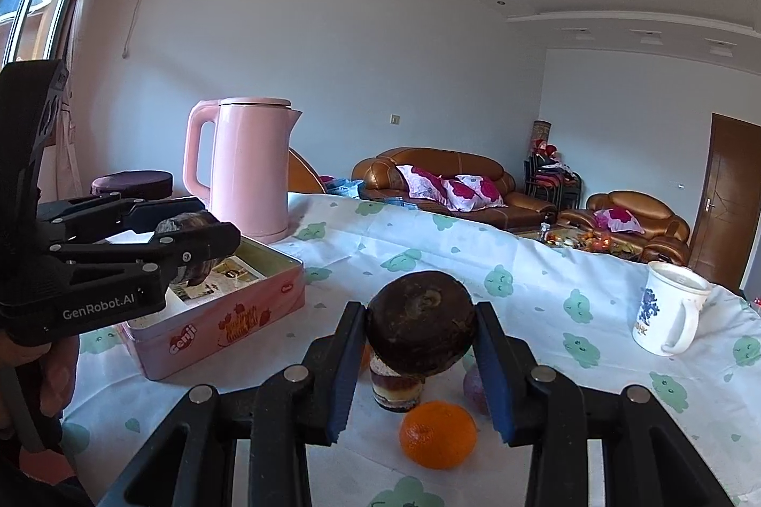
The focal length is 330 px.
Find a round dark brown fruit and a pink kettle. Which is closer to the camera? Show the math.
Round dark brown fruit: at (419, 321), depth ≈ 10.3 cm
Pink kettle: at (247, 194), depth ≈ 44.9 cm
Compare the depths: 10.3 < 44.9
Closer: round dark brown fruit
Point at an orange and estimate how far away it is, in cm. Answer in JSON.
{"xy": [437, 435], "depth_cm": 15.7}
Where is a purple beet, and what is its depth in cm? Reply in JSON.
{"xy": [473, 389], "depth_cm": 20.8}
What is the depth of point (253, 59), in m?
2.07
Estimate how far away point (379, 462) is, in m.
0.16
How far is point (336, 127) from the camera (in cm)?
269.9
